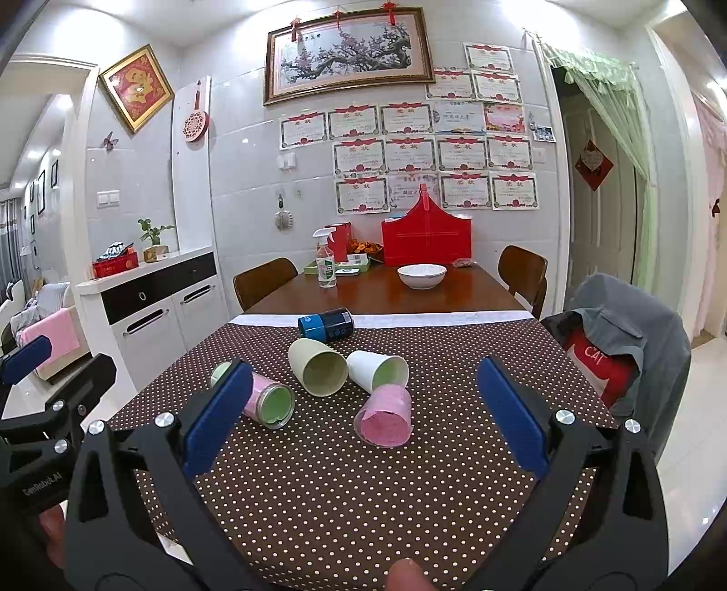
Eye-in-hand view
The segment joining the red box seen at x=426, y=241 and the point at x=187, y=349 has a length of 142.5 centimetres.
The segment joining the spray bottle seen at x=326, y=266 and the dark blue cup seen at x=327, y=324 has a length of 46.9 centimetres.
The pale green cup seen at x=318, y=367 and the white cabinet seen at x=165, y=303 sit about 122.5 centimetres from each other.
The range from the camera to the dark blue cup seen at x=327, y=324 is 59.0 centimetres.
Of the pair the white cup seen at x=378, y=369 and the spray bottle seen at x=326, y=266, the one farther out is the spray bottle.
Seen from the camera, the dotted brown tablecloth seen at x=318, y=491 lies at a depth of 24.7 centimetres.
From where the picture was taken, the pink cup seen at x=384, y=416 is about 30.5 centimetres away.
